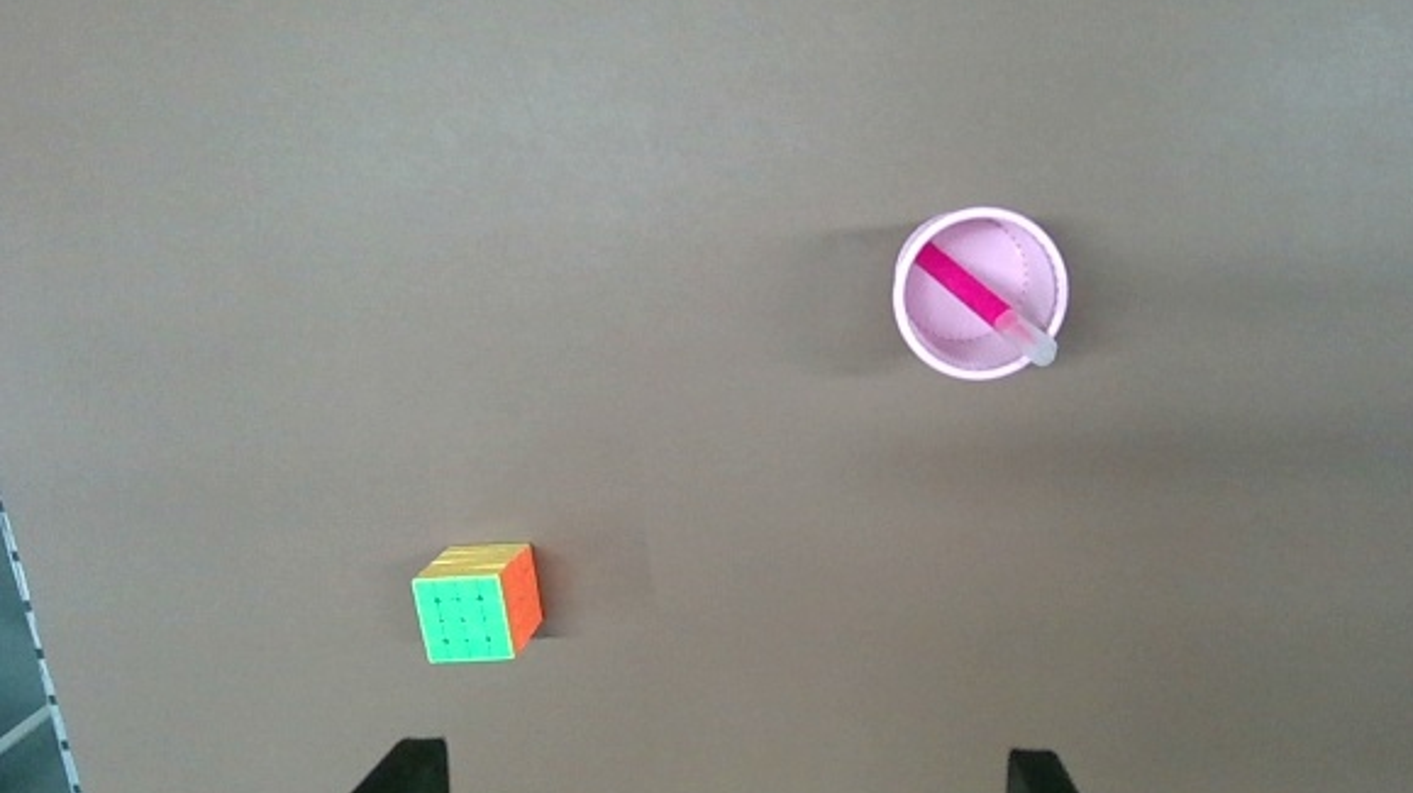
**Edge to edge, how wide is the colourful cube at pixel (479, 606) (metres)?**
0.078

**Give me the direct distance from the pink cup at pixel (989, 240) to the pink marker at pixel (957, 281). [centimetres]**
5.9

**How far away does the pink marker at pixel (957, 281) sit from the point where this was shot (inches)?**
21.2

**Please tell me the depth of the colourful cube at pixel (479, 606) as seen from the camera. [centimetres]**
61.1

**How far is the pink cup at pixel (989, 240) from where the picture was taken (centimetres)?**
58.0

